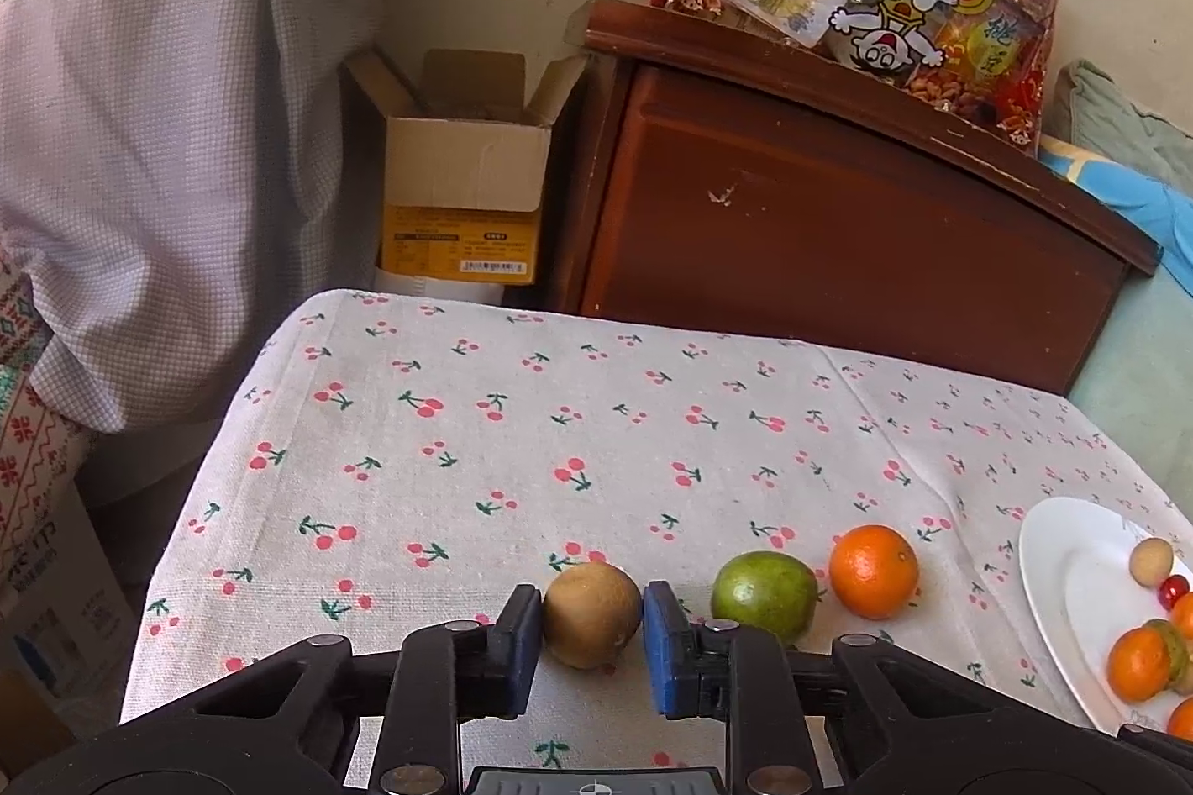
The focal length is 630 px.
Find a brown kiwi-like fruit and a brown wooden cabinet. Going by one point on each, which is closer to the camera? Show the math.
Brown kiwi-like fruit: pixel (591, 615), depth ≈ 14.1 cm
Brown wooden cabinet: pixel (832, 229), depth ≈ 35.1 cm
Comparison: 14.1 < 35.1
Closer: brown kiwi-like fruit
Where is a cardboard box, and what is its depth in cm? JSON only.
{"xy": [463, 195], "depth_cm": 43.8}
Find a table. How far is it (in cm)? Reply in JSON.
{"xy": [513, 405], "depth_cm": 25.7}
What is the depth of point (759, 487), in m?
0.248
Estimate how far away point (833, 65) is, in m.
0.276
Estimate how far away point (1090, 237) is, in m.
0.353
